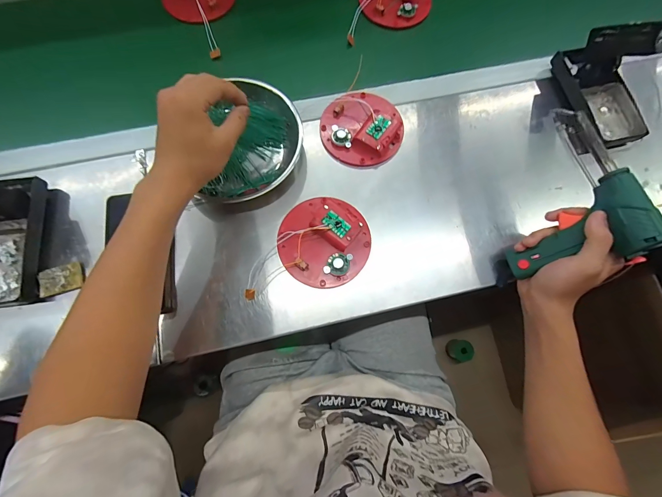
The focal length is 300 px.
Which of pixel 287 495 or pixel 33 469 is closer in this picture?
pixel 33 469

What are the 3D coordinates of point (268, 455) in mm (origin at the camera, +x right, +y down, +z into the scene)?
(-76, 255, 374)

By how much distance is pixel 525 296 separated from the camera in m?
0.385

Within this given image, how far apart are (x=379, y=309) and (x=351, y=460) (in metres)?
0.163

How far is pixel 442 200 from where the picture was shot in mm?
433

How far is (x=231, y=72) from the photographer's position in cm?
54.6

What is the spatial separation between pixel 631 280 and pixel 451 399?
670 mm

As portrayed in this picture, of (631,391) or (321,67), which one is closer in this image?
(321,67)

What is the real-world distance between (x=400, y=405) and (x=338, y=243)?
24.8 centimetres

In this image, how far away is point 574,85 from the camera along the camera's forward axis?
0.466 meters

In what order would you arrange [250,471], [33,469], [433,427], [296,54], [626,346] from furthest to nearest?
[626,346], [296,54], [433,427], [250,471], [33,469]

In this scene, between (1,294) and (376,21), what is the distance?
67.6cm

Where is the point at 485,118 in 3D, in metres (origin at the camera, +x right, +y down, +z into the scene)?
(0.240, -0.203, 0.472)

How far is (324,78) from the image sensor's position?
56.8cm

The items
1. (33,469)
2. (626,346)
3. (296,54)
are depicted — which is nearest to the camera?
(33,469)

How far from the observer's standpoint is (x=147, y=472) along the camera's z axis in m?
0.222

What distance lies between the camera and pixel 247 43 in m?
0.549

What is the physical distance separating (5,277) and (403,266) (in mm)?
503

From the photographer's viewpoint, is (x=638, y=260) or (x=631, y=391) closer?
(x=638, y=260)

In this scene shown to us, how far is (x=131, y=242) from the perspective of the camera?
0.925 feet

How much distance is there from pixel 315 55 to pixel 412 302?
1.554 feet

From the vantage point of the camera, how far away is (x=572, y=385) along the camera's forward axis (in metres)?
0.347

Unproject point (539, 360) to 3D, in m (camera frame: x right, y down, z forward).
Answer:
(0.255, 0.137, 0.370)
